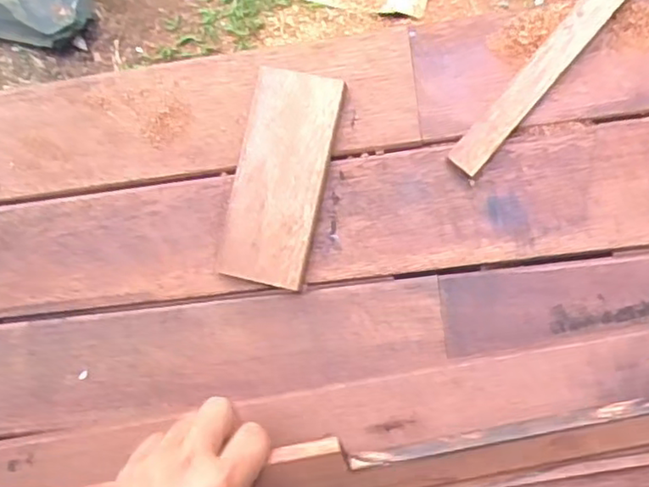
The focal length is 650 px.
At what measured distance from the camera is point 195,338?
497mm

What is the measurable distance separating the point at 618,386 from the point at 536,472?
0.08 metres

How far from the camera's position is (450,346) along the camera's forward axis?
468 mm

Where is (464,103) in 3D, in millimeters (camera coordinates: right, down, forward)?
(102, -102, 474)

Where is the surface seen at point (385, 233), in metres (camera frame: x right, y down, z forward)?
(0.045, -0.007, 0.476)

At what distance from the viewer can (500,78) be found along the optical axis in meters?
0.47

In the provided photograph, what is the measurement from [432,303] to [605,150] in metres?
0.16

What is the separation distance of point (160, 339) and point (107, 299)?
54 millimetres

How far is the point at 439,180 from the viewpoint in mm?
473

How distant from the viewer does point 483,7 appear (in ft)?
5.73

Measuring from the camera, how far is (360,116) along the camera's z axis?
0.49 meters

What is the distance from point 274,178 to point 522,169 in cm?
17.9

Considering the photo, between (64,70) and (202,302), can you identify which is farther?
(64,70)

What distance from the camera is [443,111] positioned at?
0.48 meters

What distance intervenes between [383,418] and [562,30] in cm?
29.8

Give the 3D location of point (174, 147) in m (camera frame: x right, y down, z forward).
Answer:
(-0.118, -0.076, 0.510)

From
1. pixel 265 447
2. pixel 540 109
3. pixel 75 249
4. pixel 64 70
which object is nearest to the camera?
pixel 265 447

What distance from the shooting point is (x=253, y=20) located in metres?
1.86

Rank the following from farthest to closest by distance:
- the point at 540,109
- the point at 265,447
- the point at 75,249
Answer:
the point at 75,249, the point at 540,109, the point at 265,447

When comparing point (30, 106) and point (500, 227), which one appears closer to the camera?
point (500, 227)

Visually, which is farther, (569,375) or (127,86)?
(127,86)

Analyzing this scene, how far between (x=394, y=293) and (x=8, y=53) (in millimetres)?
2087

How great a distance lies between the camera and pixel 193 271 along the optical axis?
49.9 cm
